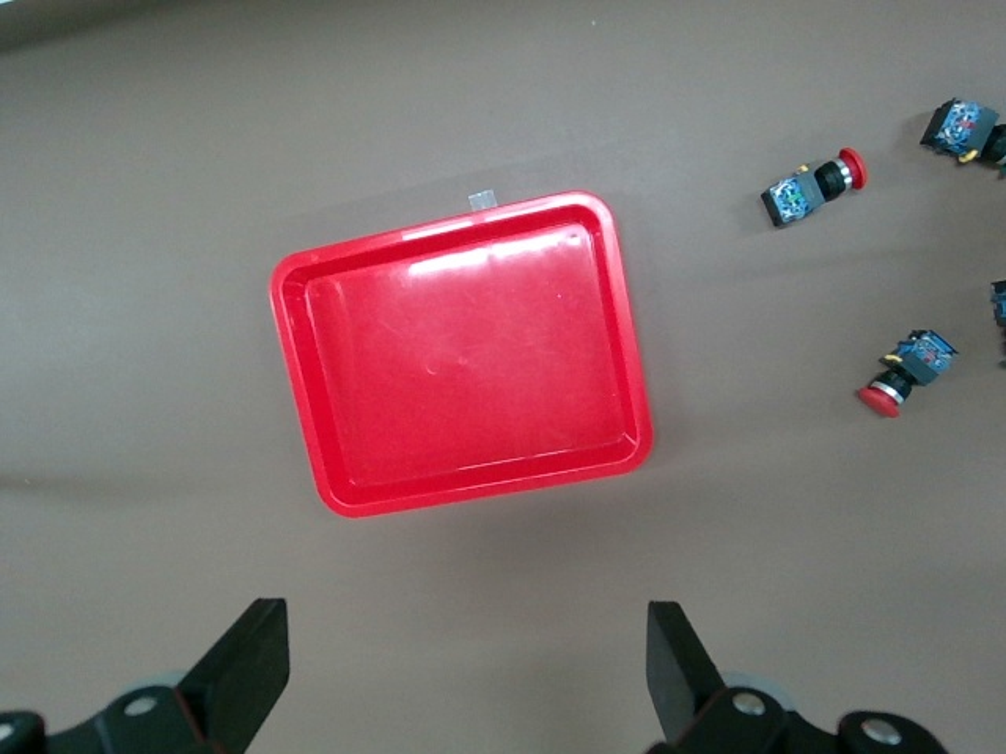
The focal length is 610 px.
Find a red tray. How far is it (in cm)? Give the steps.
Location: (462, 354)
Opposite edges: (294, 392), (632, 325)
Span in pixels = √((632 − 294)² + (392 − 325)²) = 345 px
True span ≈ 32.9 cm
Distance = focal length × true span / span in pixels = 610 × 32.9 / 345 = 58.2 cm
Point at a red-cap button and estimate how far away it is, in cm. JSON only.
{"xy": [871, 396], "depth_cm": 54.6}
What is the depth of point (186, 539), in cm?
65.5
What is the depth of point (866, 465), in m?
0.574
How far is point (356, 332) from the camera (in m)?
0.604
